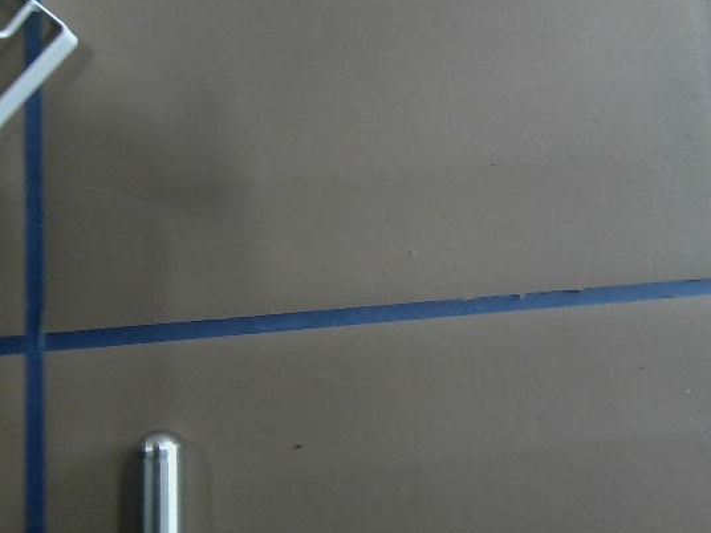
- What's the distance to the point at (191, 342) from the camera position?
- 338 mm
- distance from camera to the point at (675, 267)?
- 355 mm
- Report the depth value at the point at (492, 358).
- 344 mm
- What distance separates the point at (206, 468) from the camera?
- 331 mm
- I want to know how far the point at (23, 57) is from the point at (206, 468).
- 248 mm
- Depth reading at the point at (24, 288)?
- 338 mm
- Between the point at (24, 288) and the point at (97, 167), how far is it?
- 75 mm
